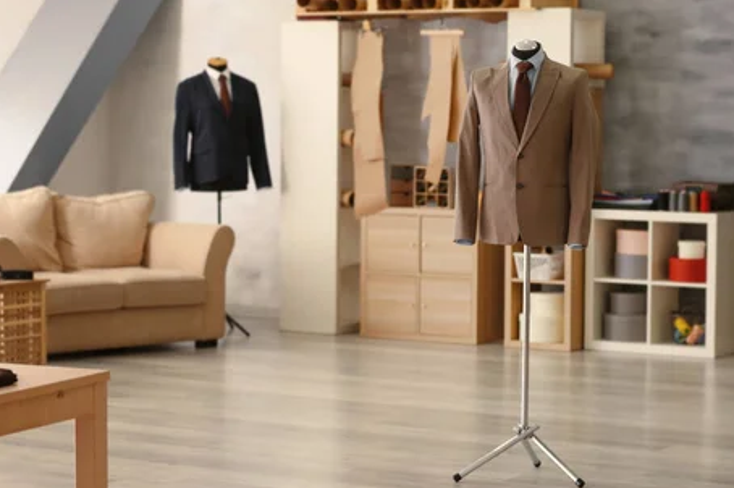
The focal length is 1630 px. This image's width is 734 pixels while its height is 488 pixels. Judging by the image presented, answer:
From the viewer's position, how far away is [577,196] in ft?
18.4

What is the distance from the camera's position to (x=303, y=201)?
10005mm

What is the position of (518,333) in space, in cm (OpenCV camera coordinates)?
(87, 52, 940)

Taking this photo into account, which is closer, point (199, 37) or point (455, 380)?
point (455, 380)

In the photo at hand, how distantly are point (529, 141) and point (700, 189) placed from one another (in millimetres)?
3576

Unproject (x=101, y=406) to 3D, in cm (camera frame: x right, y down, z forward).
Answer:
(-71, 43, 435)

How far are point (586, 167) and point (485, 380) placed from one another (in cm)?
267

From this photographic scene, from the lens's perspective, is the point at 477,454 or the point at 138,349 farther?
the point at 138,349

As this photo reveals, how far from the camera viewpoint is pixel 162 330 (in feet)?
29.9

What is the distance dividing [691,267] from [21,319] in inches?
141

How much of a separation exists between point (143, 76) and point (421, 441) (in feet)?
17.9

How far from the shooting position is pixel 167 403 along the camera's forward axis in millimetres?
7385

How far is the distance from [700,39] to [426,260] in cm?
204

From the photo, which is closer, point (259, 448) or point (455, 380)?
point (259, 448)

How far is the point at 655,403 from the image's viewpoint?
740cm

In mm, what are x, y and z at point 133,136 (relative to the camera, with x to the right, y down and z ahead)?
(-1611, -741, 11293)

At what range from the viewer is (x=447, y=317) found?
9.61m

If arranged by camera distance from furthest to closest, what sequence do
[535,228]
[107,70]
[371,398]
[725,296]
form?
[107,70] > [725,296] > [371,398] > [535,228]

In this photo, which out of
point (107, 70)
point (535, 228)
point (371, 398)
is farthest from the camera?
point (107, 70)

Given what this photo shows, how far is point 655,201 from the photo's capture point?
909cm

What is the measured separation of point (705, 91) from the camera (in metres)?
9.28

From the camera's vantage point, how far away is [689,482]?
5.68 metres

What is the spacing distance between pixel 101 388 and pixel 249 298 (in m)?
6.55
